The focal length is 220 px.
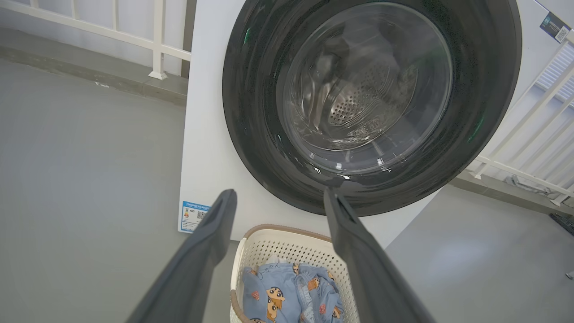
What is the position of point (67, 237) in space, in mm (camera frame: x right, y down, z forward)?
(-483, 177, 472)

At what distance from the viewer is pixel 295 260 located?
573mm

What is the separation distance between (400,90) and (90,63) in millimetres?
1329

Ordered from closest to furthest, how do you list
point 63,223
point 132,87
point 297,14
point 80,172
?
1. point 297,14
2. point 63,223
3. point 80,172
4. point 132,87

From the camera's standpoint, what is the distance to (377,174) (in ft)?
1.52

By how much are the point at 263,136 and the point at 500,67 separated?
15.26 inches

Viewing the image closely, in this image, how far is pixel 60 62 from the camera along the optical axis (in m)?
0.96

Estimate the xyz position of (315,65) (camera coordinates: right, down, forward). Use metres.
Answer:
(0.051, -0.159, 0.387)

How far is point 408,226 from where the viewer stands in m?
0.92

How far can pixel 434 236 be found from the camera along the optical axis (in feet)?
3.01

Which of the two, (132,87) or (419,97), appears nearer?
(419,97)

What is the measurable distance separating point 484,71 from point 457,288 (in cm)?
73.3

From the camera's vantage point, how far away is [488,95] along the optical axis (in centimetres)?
35.4

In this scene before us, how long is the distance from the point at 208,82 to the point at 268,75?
9.8 cm

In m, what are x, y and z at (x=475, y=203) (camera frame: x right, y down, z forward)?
(1.129, 0.277, 1.308)

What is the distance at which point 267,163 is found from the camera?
421mm

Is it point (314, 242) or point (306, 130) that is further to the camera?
point (314, 242)

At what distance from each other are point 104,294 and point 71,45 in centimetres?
131.6

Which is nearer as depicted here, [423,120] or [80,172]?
[423,120]

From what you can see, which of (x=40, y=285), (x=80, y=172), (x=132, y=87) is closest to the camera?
(x=40, y=285)

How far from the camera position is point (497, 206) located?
4.504 ft

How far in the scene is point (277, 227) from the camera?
535mm

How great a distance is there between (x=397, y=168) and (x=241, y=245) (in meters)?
0.35
